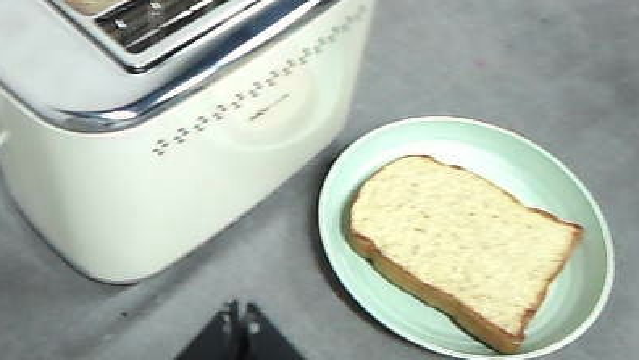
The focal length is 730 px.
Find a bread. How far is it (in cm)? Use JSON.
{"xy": [441, 231], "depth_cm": 50.4}
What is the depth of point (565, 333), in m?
0.470
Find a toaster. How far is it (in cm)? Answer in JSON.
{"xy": [147, 118], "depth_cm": 36.4}
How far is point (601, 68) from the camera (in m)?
0.646
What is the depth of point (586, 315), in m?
0.480
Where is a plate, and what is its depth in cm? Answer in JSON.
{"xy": [502, 155], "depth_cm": 56.7}
